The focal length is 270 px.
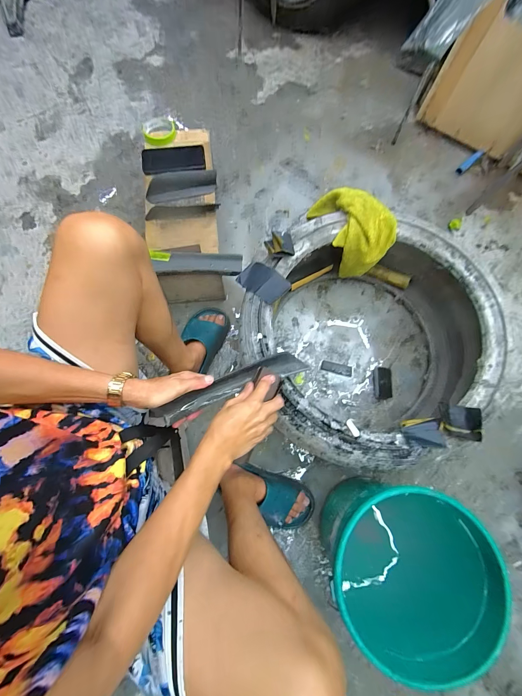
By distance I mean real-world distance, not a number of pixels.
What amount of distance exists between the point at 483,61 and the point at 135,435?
4.306 ft

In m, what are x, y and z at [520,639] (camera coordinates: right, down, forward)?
(0.607, 0.686, 0.615)

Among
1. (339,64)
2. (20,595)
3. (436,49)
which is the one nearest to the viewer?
(20,595)

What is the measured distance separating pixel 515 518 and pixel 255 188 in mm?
1206

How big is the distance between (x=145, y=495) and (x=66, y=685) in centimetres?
21.5

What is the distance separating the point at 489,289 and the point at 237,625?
2.422ft

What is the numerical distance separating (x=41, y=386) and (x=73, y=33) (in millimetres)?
1551

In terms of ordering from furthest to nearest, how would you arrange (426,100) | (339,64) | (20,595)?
1. (339,64)
2. (426,100)
3. (20,595)

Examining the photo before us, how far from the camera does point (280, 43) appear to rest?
111.7cm

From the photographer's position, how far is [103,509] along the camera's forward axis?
0.343 meters

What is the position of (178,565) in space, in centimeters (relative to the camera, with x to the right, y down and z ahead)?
(-9.3, 24.7, 30.2)

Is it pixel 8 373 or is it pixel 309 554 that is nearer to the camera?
pixel 8 373

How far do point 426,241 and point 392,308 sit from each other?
0.229 metres

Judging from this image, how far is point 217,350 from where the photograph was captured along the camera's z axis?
805 millimetres

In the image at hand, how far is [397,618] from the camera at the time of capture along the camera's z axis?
491 mm

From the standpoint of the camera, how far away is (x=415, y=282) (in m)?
0.792

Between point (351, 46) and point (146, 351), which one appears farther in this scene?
point (351, 46)

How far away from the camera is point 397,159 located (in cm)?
95.8

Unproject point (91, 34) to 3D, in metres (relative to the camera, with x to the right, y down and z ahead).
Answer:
(-0.670, -1.230, 1.130)

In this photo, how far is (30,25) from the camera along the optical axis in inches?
43.56

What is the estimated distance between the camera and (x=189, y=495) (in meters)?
0.340

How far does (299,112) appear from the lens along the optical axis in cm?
103.1

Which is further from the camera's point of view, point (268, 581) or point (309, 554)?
point (309, 554)
